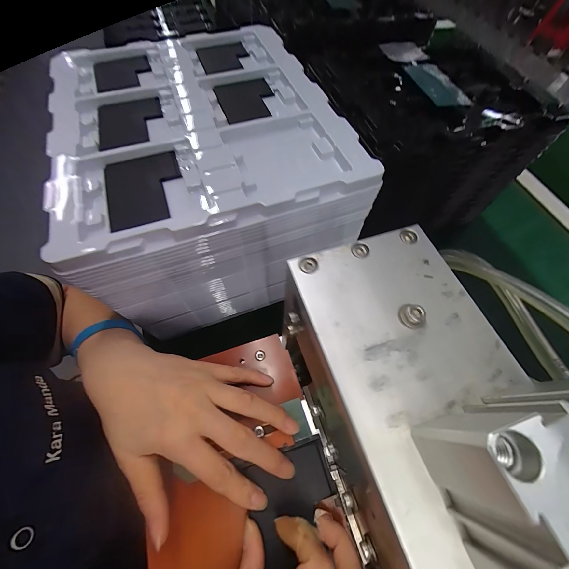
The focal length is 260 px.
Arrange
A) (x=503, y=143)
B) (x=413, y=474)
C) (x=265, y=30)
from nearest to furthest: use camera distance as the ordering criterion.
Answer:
(x=413, y=474), (x=503, y=143), (x=265, y=30)

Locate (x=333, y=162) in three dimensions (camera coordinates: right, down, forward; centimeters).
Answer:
(4.8, -11.8, 24.9)

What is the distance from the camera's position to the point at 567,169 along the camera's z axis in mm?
594

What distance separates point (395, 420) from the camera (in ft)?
0.331

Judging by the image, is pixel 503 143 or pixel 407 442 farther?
pixel 503 143

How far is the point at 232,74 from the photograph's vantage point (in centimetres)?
30.4

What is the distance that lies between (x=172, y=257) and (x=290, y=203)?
0.109m

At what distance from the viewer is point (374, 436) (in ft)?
0.329

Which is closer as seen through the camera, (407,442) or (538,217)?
(407,442)

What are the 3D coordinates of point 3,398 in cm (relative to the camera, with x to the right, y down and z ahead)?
(-39.4, 15.9, 35.9)

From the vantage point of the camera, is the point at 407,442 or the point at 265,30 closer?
the point at 407,442

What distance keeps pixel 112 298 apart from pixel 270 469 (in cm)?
19.9

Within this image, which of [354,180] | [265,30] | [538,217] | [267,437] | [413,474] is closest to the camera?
[413,474]

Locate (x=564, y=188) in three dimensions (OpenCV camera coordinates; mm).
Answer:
(676, -231, 618)

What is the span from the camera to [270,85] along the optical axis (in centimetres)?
30.0

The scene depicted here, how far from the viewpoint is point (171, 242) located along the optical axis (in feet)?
0.663

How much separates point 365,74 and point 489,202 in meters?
0.278

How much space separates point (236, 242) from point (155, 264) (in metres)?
0.069

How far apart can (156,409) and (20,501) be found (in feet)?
1.229

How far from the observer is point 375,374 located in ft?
0.355

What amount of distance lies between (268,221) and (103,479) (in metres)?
0.473

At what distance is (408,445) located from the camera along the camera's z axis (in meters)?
0.098

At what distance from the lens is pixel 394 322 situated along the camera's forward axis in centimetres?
11.9
